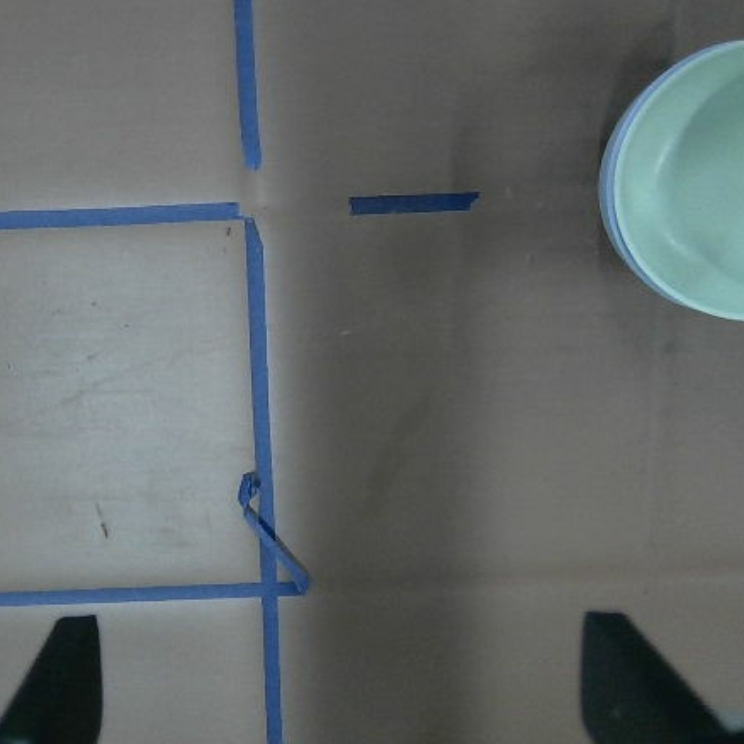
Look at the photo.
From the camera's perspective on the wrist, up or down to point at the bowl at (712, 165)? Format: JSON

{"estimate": "up"}

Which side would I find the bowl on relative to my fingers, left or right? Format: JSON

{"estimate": "right"}

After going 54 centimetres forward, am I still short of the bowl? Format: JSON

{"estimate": false}

